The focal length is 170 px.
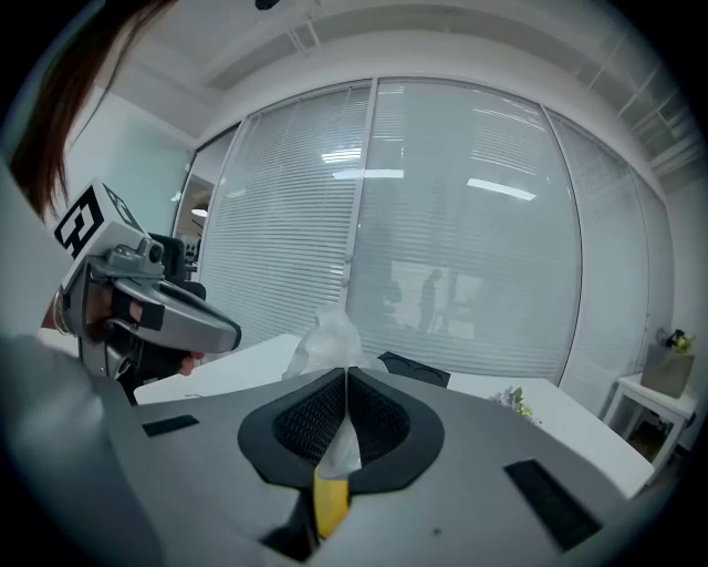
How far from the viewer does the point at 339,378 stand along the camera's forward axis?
0.097 meters

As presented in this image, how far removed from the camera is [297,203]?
28.45 inches

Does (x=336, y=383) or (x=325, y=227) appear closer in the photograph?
(x=336, y=383)

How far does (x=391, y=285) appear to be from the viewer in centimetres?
60.7

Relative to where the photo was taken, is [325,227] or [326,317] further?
[325,227]

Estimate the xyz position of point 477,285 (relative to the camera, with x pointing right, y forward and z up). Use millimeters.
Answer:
(445, 520, -4)

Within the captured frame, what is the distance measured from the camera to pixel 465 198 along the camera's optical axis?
0.528 m

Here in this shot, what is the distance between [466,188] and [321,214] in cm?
60.3

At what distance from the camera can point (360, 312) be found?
2.091ft

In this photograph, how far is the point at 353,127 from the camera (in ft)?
2.157

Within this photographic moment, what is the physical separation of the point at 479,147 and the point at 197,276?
1.723 meters

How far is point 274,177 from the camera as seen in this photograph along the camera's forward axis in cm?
76.7

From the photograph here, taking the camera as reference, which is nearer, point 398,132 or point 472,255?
point 472,255

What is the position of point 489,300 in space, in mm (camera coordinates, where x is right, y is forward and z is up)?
(493, 506, -60)

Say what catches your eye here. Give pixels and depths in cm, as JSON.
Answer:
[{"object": "paper", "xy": [326, 339], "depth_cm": 12.2}]

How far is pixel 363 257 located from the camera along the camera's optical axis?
25.03 inches

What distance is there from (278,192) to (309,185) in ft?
0.607

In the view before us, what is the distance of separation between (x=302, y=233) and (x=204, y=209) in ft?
6.249
